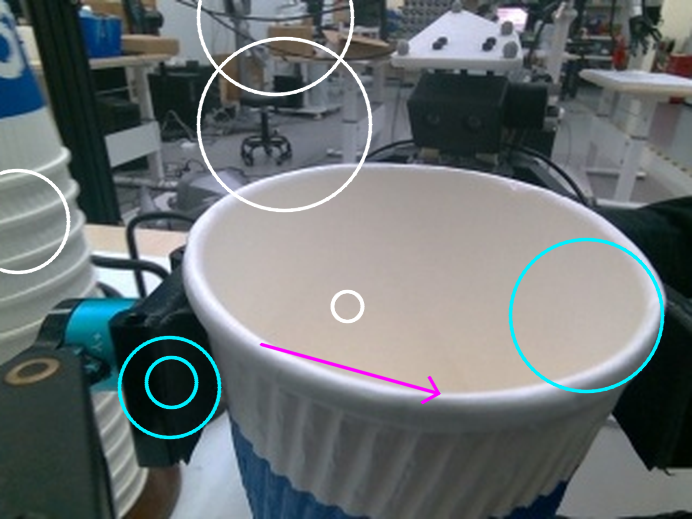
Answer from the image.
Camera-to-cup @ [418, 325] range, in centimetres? 10.8
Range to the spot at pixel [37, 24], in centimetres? 110.2
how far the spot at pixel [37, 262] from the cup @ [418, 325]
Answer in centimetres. 15.9
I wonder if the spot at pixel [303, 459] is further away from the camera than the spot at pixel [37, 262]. Nope.
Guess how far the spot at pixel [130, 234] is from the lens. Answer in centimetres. 35.0
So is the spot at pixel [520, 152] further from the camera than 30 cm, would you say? Nope.
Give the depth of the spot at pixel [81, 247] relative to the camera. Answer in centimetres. 21.1
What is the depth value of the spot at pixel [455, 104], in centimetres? 19.4
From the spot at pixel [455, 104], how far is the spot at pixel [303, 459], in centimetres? 16.8
